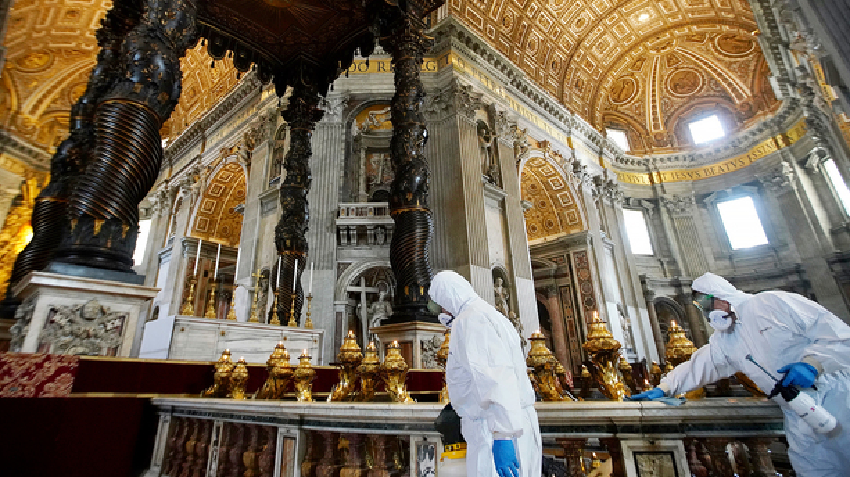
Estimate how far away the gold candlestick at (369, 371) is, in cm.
224.8
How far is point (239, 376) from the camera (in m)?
2.689
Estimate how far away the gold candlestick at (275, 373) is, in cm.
253.3
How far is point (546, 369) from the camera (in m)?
1.989
